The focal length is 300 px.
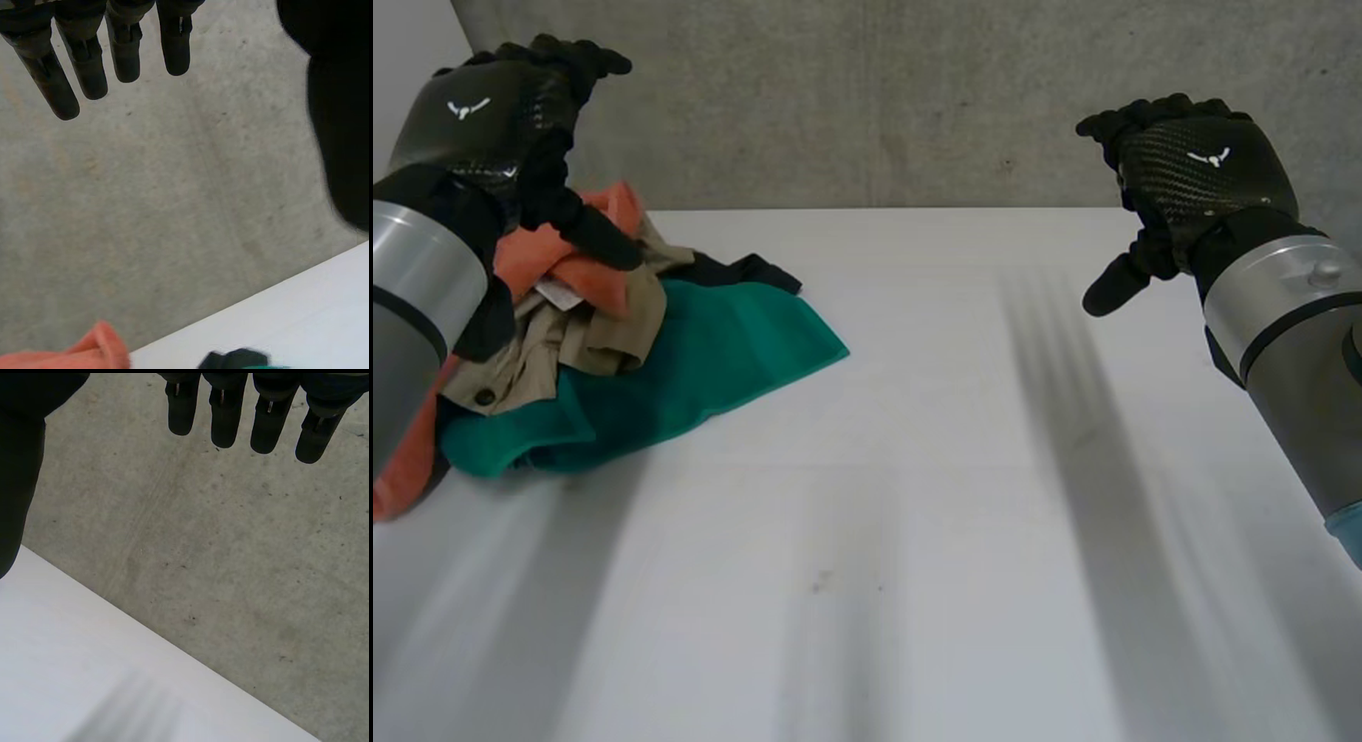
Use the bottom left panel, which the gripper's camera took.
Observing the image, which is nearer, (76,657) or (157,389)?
(76,657)

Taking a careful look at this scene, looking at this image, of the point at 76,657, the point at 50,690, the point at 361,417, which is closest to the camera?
the point at 50,690

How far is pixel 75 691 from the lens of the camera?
391 mm

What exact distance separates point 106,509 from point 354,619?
58.2cm

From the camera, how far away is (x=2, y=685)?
33.8 cm

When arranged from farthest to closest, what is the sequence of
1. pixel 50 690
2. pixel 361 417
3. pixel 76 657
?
pixel 361 417, pixel 76 657, pixel 50 690

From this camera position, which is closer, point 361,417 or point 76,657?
point 76,657

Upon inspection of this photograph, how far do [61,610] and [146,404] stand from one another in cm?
48.8

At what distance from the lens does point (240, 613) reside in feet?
2.167

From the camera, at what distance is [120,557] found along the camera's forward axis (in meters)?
0.714

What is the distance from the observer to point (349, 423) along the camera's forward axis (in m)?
0.595

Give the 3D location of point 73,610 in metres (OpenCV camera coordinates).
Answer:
(-0.220, 0.106, 0.589)

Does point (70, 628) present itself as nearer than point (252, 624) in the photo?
Yes

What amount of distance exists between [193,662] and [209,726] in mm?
191

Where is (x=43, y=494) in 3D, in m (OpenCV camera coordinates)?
(-0.360, -0.160, 0.751)

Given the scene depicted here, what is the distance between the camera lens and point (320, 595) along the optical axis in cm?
62.4

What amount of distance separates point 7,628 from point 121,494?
38.9 centimetres

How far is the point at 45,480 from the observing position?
747 millimetres

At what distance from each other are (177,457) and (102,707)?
0.513 meters

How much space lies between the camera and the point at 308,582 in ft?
2.059

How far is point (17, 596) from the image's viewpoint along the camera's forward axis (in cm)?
52.6

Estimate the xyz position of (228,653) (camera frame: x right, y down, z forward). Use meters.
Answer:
(0.096, 0.211, 0.671)

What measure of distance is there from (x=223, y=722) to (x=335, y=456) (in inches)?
21.08
